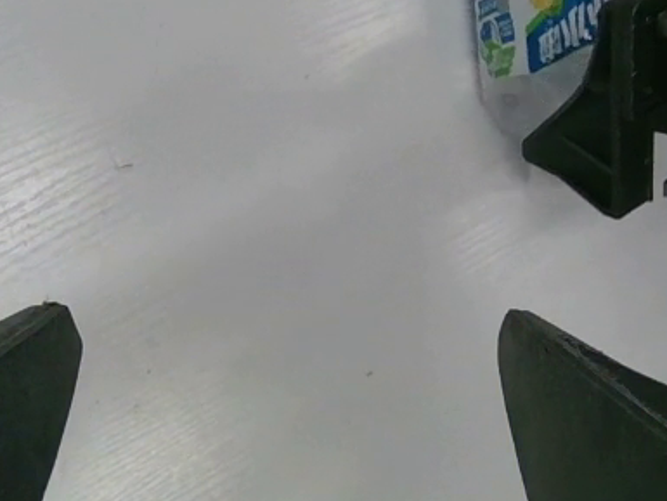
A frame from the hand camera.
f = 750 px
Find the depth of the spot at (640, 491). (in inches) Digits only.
3.4
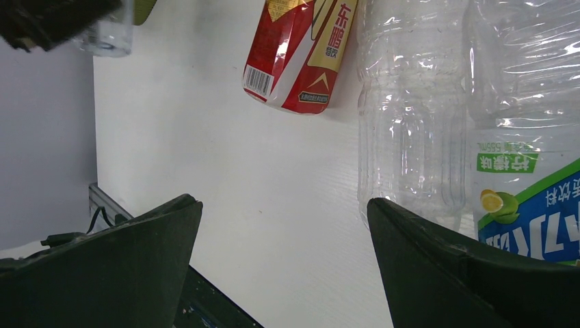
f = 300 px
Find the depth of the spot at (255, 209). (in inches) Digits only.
13.6
